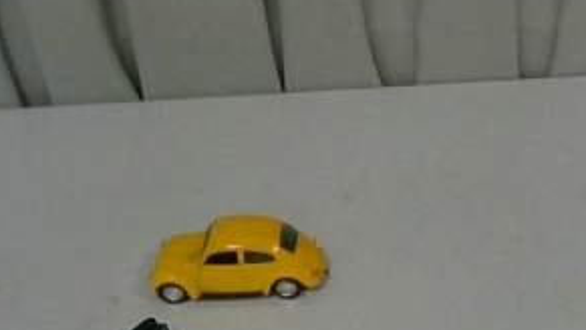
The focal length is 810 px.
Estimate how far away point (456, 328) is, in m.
0.476
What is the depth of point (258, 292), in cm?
48.9
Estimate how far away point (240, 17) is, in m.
0.649
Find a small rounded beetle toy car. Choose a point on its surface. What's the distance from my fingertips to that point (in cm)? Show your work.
Where the fingertips would meet: pixel (460, 324), depth ~ 10.0 cm
Small rounded beetle toy car: pixel (246, 254), depth ~ 46.7 cm
Forward = object depth - fingertip depth = 46.7 - 10.0 = 36.7 cm
Right of the fingertips ~ -9.6 cm
Down from the fingertips ~ 4.2 cm
Distance = sqrt(forward**2 + right**2 + down**2) = sqrt(36.7**2 + (-9.6)**2 + 4.2**2) = 38.2 cm
